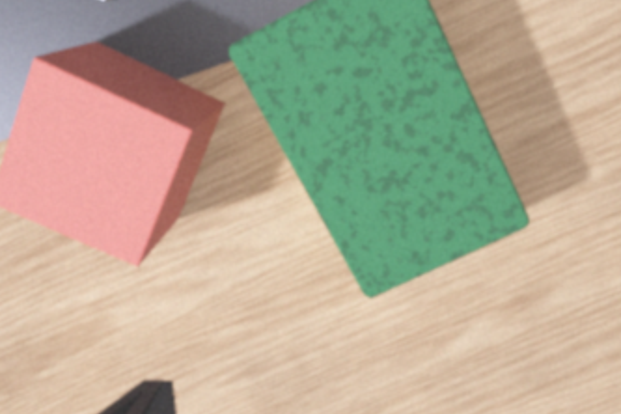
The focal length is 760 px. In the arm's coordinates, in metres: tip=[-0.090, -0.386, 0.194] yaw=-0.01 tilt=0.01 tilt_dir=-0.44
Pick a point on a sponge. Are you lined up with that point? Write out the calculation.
Sponge: at (381, 127)
Going straight down, the gripper lands at: (396, 181)
Offset right in the image: about -0.004 m
Offset up in the image: about 0.018 m
Image right, in the arm's axes = (cos(yaw), sin(yaw)) = (cos(-0.01), sin(-0.01)) = (1.000, -0.010)
Image up, in the arm's axes = (-sin(yaw), cos(yaw)) = (0.010, 1.000)
Move = offset right * image right + offset up * image up = -0.004 * (1.000, -0.010) + 0.018 * (0.010, 1.000) = (-0.004, 0.018) m
Target = tip + move = (-0.090, -0.386) + (-0.004, 0.018) = (-0.094, -0.368) m
Distance to move = sqrt((-0.004)^2 + 0.018^2) = 0.018 m
Lined up (within 0.02 m)? 0.018 < 0.02, so yes
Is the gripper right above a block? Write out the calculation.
Block: at (105, 150)
Going straight down, the gripper lands at: (396, 181)
Offset right in the image: about -0.090 m
Offset up in the image: about 0.015 m
Image right, in the arm's axes = (cos(yaw), sin(yaw)) = (cos(-0.01), sin(-0.01)) = (1.000, -0.010)
Image up, in the arm's axes = (-sin(yaw), cos(yaw)) = (0.010, 1.000)
Move = offset right * image right + offset up * image up = -0.090 * (1.000, -0.010) + 0.015 * (0.010, 1.000) = (-0.090, 0.016) m
Target = tip + move = (-0.090, -0.386) + (-0.090, 0.016) = (-0.180, -0.370) m
Distance to move = sqrt((-0.090)^2 + 0.016^2) = 0.091 m
Lined up (within 0.02 m)? 0.091 >= 0.02, so no
